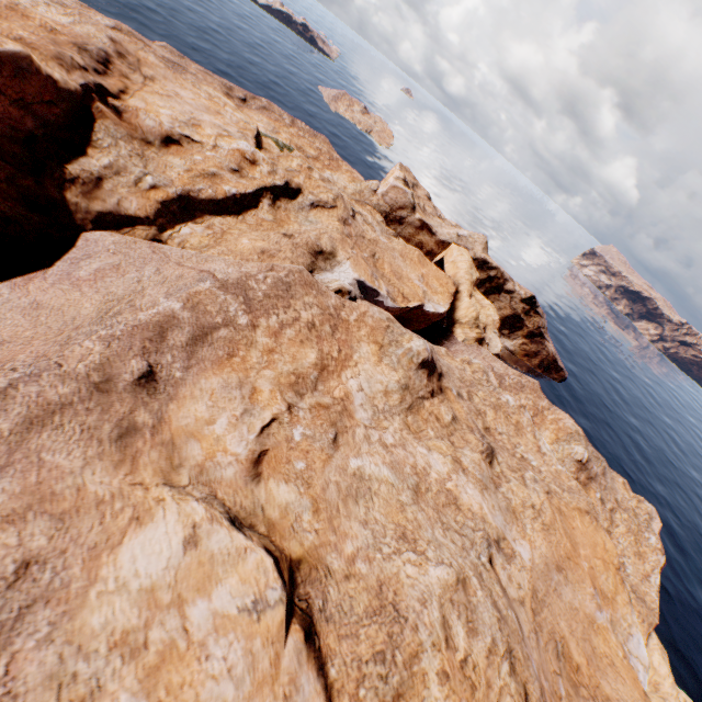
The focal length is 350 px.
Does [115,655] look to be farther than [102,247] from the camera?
No

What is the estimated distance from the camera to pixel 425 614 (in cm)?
1420

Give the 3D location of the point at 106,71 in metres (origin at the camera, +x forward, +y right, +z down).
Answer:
(28.41, -19.75, -22.59)

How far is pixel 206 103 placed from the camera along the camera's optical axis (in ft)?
124

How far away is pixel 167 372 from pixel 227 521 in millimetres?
7170

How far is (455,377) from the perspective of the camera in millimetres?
34281

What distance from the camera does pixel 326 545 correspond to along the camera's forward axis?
1579 cm

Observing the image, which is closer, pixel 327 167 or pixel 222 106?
pixel 222 106

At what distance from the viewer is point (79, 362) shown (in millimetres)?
14117

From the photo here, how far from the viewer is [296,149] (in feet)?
173

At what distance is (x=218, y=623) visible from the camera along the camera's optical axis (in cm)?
1143

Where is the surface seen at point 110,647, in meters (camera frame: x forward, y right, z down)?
(9.80, -6.73, 8.29)

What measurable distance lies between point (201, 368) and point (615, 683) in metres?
28.5

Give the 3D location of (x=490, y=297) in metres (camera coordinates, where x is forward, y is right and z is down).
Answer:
(64.94, 25.87, -9.84)

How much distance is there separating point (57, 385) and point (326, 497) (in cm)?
1225

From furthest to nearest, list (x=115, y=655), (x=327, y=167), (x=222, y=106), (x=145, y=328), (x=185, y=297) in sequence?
(x=327, y=167) → (x=222, y=106) → (x=185, y=297) → (x=145, y=328) → (x=115, y=655)

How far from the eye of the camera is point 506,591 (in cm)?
1841

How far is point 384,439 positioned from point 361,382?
4.13 metres

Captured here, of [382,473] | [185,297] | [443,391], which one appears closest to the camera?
[185,297]

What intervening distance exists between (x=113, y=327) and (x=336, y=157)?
5621 cm

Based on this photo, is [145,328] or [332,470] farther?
[332,470]

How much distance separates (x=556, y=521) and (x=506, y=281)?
4904 centimetres

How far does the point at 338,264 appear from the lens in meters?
30.6
